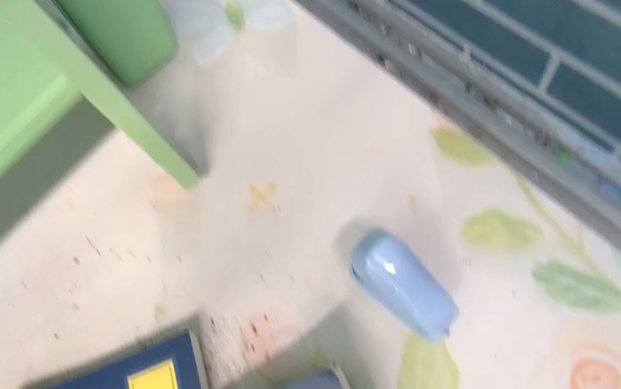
The depth of the spot at pixel 351,350 is 23.4 cm.
The vector from the spot at pixel 591,277 to the spot at pixel 596,313 has a length of 1.8 cm.
The photo places the spot at pixel 543,315 at a depth of 22.5 cm.
The spot at pixel 210,337 lies at roughly 24.9 cm from the camera.
